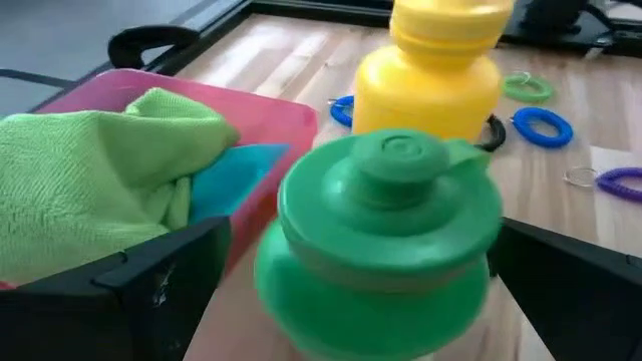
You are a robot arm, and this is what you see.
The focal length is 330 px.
Tell me how far into the scene point (x=279, y=154) sits, measured from the camera. -> About 0.261 m.
Taking point (x=322, y=314) as the closer one, how much farther is point (x=529, y=33)? -> About 0.325 m.
If you stretched a string from point (x=510, y=313) straight to point (x=125, y=339), how long would it be? -> About 0.222 m.
Distance from point (x=529, y=33) to point (x=174, y=265)? -> About 0.506 m.
